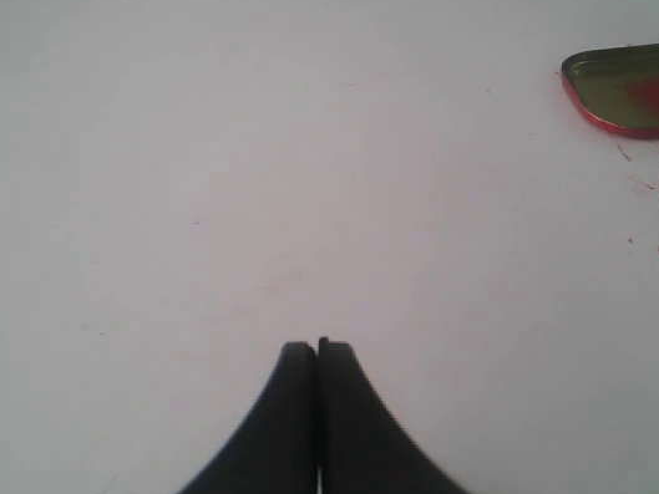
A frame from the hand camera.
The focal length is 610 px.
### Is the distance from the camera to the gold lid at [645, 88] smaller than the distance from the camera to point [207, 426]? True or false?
False

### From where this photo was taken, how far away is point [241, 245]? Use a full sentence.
Relative to the camera, point [241, 245] sits at a depth of 13.2 inches.

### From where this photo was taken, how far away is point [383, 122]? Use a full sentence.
Looking through the camera, point [383, 122] is about 16.2 inches away.

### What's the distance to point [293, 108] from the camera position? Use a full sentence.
The depth of point [293, 108] is 16.7 inches.

